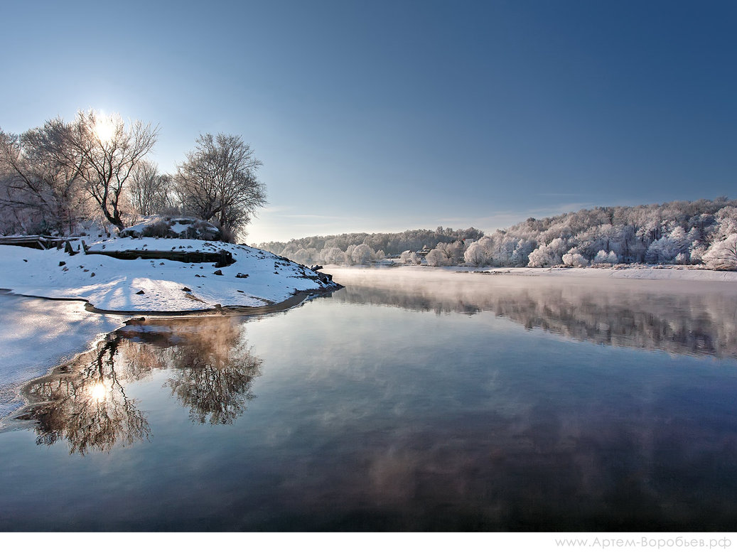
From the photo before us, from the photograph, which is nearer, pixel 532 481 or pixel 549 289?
pixel 532 481

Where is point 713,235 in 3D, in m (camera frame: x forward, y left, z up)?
(69.26, -64.11, 7.60)

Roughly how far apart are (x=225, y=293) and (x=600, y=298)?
22.4 metres

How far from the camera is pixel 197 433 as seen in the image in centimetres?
443

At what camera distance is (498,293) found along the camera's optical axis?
25.4 meters

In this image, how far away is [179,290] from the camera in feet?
49.3

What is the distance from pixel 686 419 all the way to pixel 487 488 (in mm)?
3953

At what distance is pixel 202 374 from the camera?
21.9 feet

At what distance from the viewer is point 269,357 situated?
8.03 meters

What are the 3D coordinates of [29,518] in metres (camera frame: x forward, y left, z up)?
(2.82, 2.96, -2.11)

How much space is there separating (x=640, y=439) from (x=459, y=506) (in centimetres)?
308

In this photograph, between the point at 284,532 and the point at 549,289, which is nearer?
the point at 284,532

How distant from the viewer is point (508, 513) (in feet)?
10.5

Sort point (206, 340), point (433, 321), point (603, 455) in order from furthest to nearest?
point (433, 321) → point (206, 340) → point (603, 455)

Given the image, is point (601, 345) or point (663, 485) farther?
point (601, 345)

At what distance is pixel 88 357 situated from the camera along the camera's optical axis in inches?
291

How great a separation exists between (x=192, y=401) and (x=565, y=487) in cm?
518

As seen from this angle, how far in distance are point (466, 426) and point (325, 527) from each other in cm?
264

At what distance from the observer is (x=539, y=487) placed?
3595 millimetres

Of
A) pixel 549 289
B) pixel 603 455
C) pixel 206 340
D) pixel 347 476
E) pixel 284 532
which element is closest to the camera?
pixel 284 532

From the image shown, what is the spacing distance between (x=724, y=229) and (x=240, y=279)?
282 feet

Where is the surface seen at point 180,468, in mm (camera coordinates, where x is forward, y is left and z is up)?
(3642, 2065, -2091)

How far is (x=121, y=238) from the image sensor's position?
22991 mm
